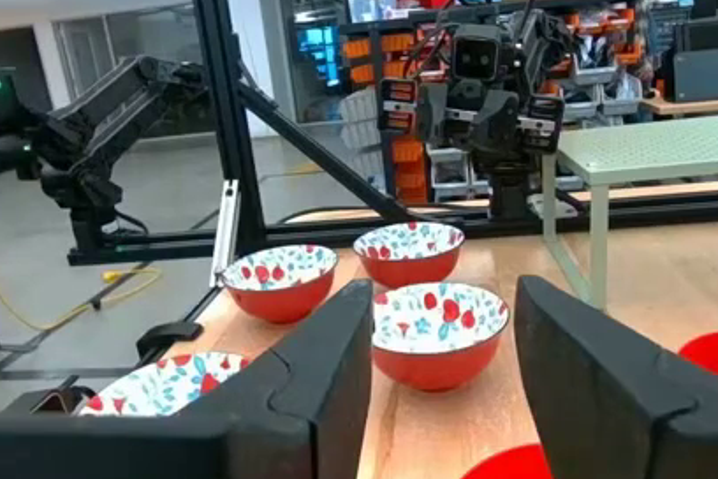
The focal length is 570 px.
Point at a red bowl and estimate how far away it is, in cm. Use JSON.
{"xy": [289, 266], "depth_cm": 63.2}
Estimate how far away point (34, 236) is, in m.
4.018
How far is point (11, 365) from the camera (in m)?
2.552
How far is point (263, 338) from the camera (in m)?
0.545
